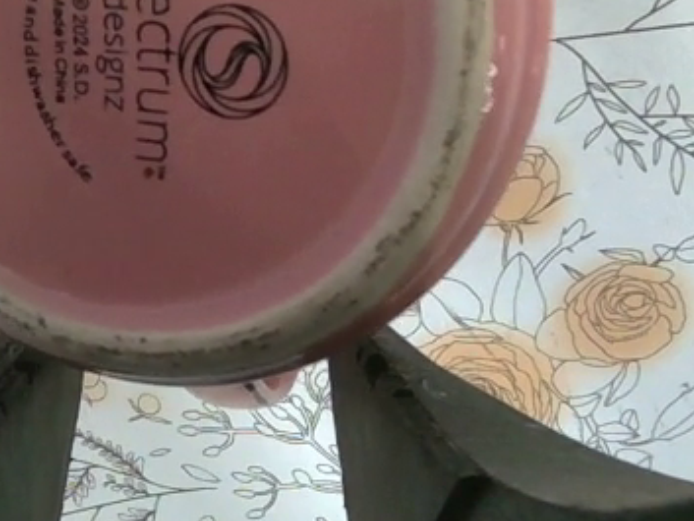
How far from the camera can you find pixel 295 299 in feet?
0.295

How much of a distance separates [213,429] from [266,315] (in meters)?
0.156

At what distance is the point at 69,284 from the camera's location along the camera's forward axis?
0.092 m

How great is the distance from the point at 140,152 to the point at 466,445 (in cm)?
4.4

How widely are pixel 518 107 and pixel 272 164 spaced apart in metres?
0.025

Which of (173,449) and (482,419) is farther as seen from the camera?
(173,449)

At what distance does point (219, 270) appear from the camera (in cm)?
9.0

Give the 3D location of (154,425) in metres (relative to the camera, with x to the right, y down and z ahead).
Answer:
(-0.056, 0.047, 0.240)

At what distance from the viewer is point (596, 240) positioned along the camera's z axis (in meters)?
0.208

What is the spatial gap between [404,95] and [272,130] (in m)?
0.013

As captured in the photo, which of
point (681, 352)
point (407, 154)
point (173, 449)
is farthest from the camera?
point (173, 449)

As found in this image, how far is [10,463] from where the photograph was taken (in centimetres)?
9.2

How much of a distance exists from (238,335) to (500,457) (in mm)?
29

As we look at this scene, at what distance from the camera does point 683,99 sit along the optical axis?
0.194 m

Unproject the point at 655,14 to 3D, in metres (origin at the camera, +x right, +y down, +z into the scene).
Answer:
(0.065, -0.053, 0.188)

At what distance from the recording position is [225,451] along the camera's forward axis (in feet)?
0.790

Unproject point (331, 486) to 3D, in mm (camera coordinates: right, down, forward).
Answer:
(-6, 63, 241)

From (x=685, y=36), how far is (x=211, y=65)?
0.455ft

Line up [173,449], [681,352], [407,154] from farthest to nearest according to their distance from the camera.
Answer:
[173,449] → [681,352] → [407,154]

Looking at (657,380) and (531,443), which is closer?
(531,443)

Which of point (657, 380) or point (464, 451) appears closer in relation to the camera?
point (464, 451)

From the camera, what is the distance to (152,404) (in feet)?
0.778

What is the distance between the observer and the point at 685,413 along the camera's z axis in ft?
0.730
